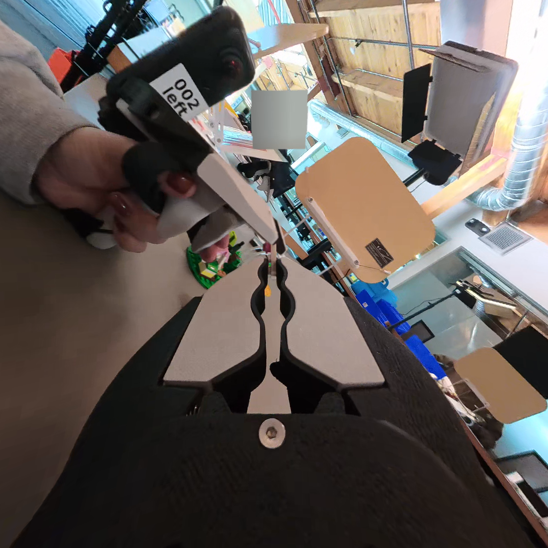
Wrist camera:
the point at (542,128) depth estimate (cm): 180.9
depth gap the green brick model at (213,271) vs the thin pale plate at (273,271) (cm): 14.3
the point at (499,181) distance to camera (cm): 278.6
